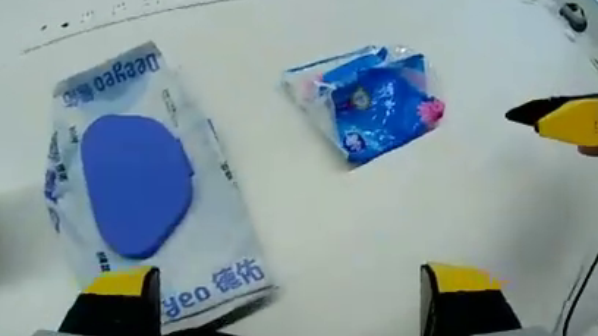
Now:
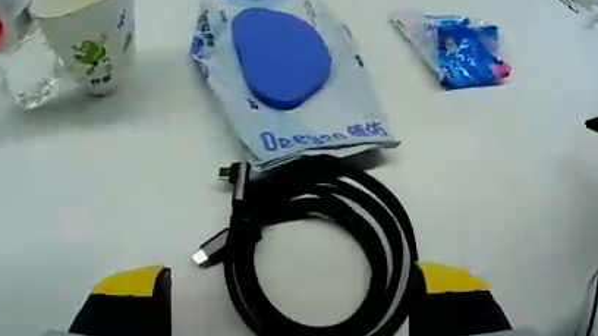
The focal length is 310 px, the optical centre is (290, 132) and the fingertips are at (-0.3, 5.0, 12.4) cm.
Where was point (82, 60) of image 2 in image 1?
out of view
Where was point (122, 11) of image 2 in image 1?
out of view
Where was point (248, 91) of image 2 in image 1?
[100, 242]
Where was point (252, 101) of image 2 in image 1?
[104, 258]
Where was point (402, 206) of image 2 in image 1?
out of view
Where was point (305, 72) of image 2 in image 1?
[160, 204]
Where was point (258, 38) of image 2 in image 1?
[108, 163]
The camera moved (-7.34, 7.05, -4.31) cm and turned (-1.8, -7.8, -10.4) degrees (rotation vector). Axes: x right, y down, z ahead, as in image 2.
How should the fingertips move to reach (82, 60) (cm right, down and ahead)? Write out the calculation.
In image 1: out of view, so can't triangulate
Estimated depth ≈ 16.4 cm
Right of the camera ≈ -13.5 cm
Down from the camera ≈ -4.6 cm
Offset = (right, down, depth) - fingertips = (-13.5, -4.6, 16.4) - (-0.3, 5.0, 12.4) = (-13.2, -9.6, 4.0) cm
Would closing now pinch that exact spot? no
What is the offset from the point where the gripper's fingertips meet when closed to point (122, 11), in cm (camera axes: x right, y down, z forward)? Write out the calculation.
In image 1: out of view, so can't triangulate
Estimated depth ≈ 16.2 cm
Right of the camera ≈ -10.5 cm
Down from the camera ≈ -7.6 cm
Offset = (right, down, depth) - fingertips = (-10.5, -7.6, 16.2) - (-0.3, 5.0, 12.4) = (-10.2, -12.6, 3.8) cm
Would closing now pinch that exact spot? no
